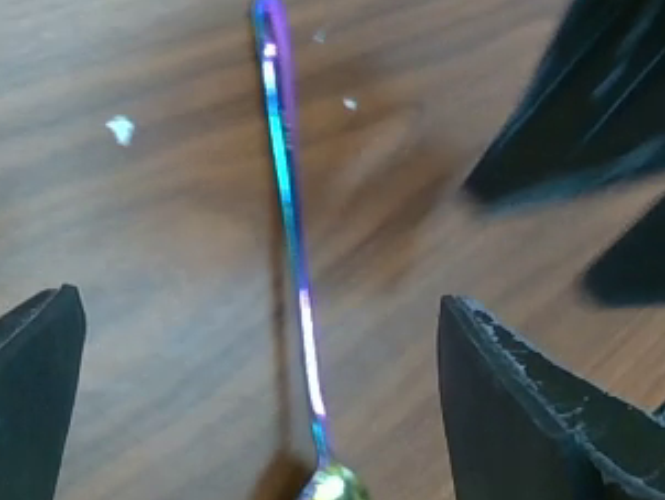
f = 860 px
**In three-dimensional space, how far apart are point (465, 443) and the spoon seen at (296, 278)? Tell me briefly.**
Straight-line distance, point (465, 443) to the spoon seen at (296, 278): 170 mm.

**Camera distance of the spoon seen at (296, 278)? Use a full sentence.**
The camera's distance to the spoon seen at (296, 278) comes out to 293 mm.

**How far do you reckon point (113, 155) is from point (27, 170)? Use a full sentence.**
The Euclidean distance from point (113, 155) to point (27, 170) measures 26 mm.

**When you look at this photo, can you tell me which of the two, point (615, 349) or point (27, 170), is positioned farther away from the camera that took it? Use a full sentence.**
Of point (615, 349) and point (27, 170), the camera is farther from point (615, 349).

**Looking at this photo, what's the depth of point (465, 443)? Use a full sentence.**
The camera's distance to point (465, 443) comes out to 127 mm.

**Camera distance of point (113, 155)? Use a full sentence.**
The camera's distance to point (113, 155) comes out to 254 mm.

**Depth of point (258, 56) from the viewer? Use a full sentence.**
The camera's distance to point (258, 56) comes out to 282 mm.

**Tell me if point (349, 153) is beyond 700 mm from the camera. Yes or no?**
No.

